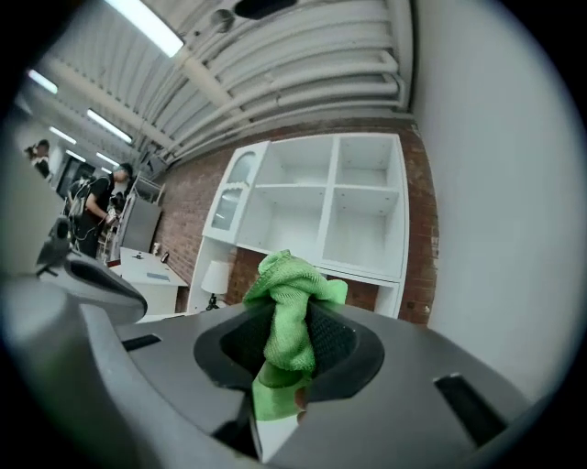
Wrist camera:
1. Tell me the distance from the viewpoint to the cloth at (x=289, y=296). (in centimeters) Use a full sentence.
From the lens, the cloth at (x=289, y=296) is about 9.4 cm away.
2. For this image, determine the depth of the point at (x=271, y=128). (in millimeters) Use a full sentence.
The camera is separated from the point at (x=271, y=128) by 1329 mm.
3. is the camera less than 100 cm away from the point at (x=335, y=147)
Yes
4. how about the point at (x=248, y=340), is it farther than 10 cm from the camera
No
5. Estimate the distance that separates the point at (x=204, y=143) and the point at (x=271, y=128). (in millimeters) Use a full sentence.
The Euclidean distance from the point at (x=204, y=143) to the point at (x=271, y=128) measures 1064 mm.
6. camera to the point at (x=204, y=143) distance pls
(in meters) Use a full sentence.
The camera is separated from the point at (x=204, y=143) by 1.593 m.
